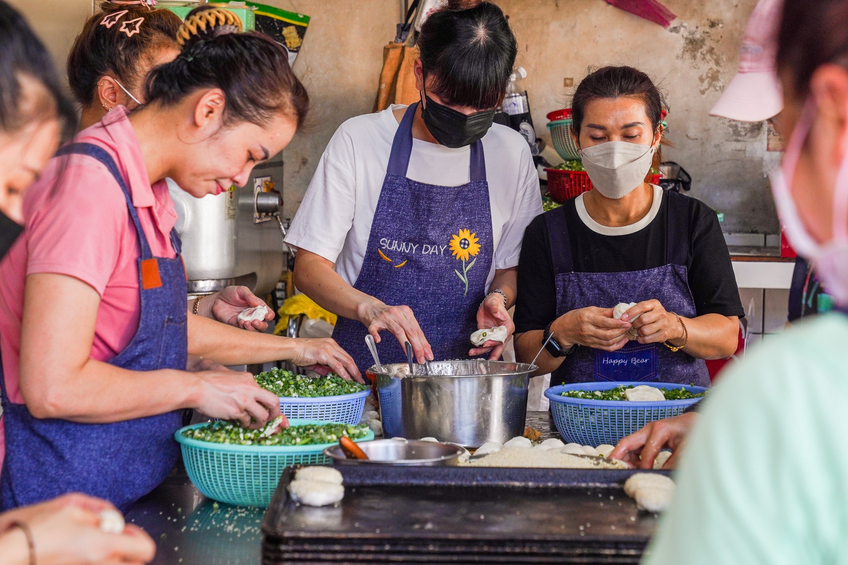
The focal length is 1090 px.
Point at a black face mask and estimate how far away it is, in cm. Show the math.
Location: (454, 123)
Endpoints: (421, 117), (487, 131)
Apparent span = sqrt((487 - 421)^2 + (131 - 117)^2) = 67 px
Actual span: about 14.1 cm
Depth = focal length * actual span / apparent span = 1090 * 14.1 / 67 = 229.4 cm
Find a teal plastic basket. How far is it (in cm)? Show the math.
Location: (245, 465)
Endpoints: (187, 472), (372, 438)
Apparent span = sqrt((372 - 187)^2 + (472 - 438)^2) = 188 px
Actual span: about 29.1 cm
Depth = focal length * actual span / apparent span = 1090 * 29.1 / 188 = 168.7 cm
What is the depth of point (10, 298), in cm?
163.9
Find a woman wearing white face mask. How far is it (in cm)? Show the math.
Location: (624, 258)
Endpoints: (611, 67), (634, 379)
Apparent span = sqrt((634 - 611)^2 + (379 - 67)^2) = 313 px
Actual span: about 66.8 cm
Depth = focal length * actual span / apparent span = 1090 * 66.8 / 313 = 232.6 cm
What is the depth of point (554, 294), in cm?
240.8
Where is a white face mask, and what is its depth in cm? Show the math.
Location: (617, 166)
Endpoints: (586, 170), (652, 160)
Apparent span = sqrt((652 - 586)^2 + (170 - 160)^2) = 67 px
Actual span: about 14.1 cm
Depth = focal length * actual span / apparent span = 1090 * 14.1 / 67 = 229.4 cm
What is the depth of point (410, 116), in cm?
243.0
